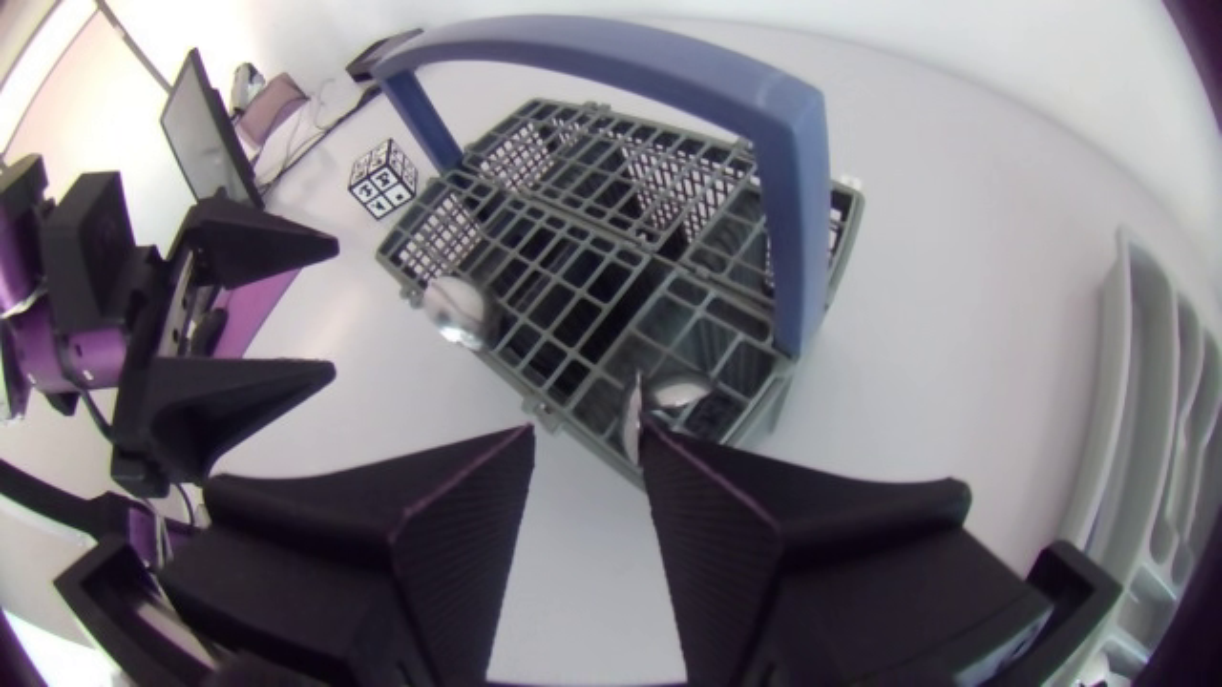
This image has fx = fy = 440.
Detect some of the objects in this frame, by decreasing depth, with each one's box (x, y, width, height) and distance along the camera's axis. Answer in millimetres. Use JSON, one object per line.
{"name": "black and white cube", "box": [349, 139, 69, 80], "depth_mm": 430}
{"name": "gray cutlery basket", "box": [378, 99, 485, 382], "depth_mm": 181}
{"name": "metal spoon", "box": [422, 277, 73, 74], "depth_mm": 162}

